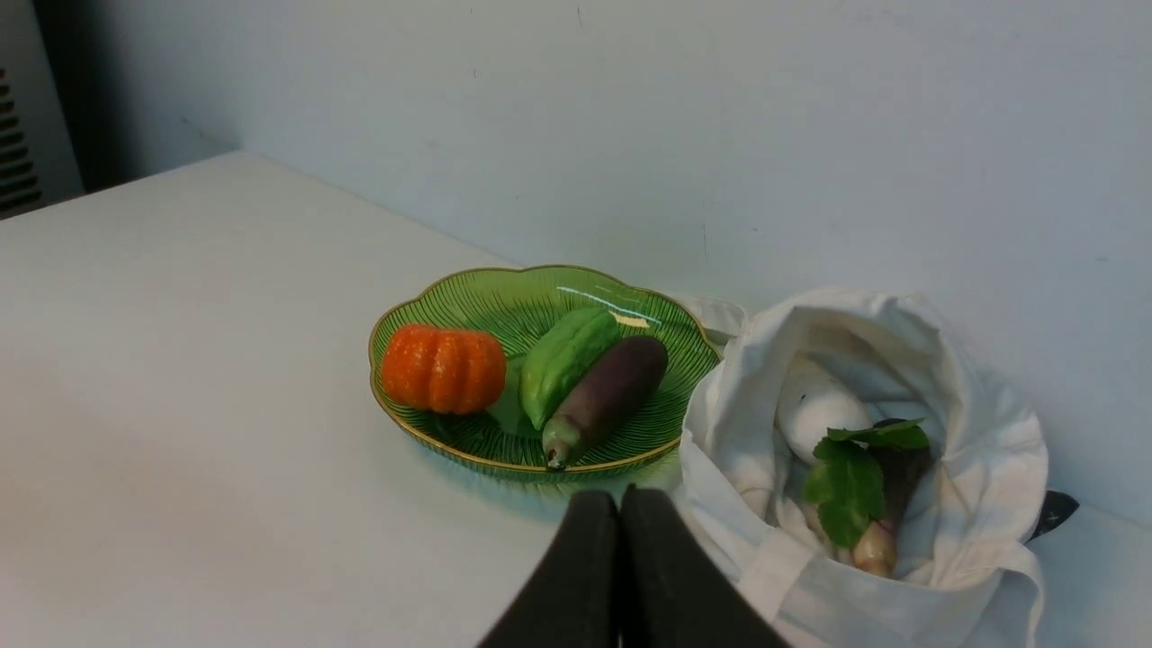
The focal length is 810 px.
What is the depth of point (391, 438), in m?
0.500
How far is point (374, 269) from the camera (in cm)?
66.8
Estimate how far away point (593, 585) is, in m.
0.089
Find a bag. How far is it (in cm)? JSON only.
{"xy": [877, 338], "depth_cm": 47.1}
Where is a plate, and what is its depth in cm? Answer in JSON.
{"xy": [506, 302], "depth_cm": 58.2}
